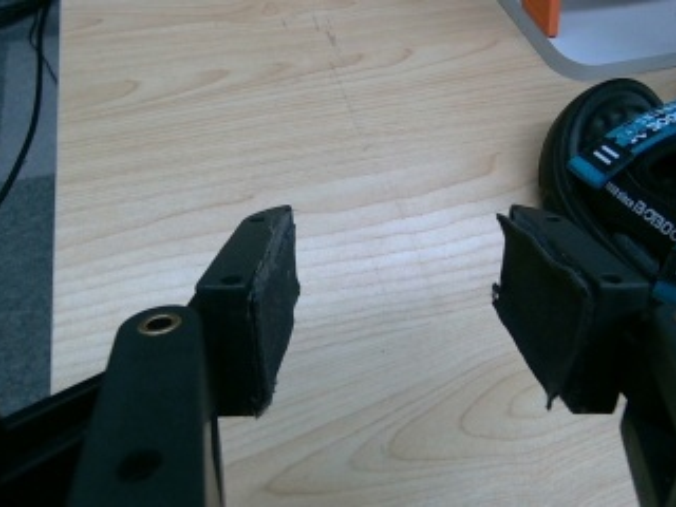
<question>I want the depth gap: how far behind pixel (406, 163) is pixel (53, 119) in centimetres?</question>
<answer>85.3 centimeters.</answer>
<question>Which is the more distant of pixel (288, 455) and pixel (252, 64)?</question>
<answer>Pixel (252, 64).</answer>
<question>Could you estimate how far pixel (393, 374) is from the camera in centimetres?</question>
<answer>18.5 centimeters.</answer>
<question>how far apart pixel (666, 121) and pixel (288, 455)
Use centimetres.</question>
<answer>20.6 centimeters.</answer>
<question>What's the z-distance of pixel (672, 339) from the camera in centimetres?</question>
<answer>6.4 centimeters.</answer>
